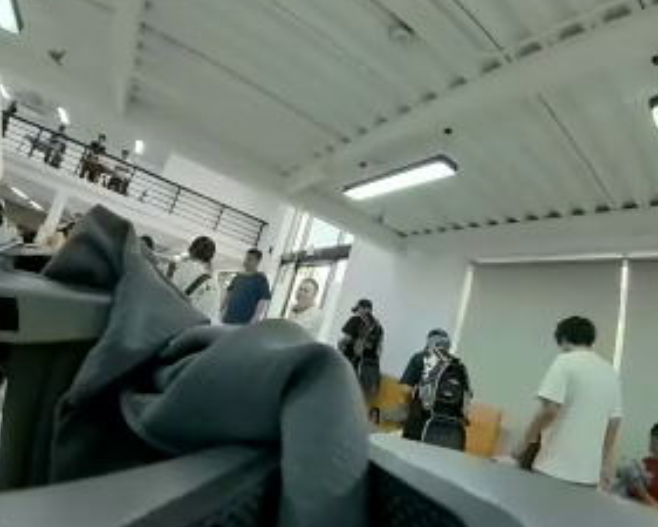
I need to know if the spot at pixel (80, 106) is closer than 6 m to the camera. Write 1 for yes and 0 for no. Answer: 1
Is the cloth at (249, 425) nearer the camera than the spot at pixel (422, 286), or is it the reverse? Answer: cloth at (249, 425)
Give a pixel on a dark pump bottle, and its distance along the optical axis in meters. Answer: not in frame
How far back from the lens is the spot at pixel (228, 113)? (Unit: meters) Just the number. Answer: 2.94
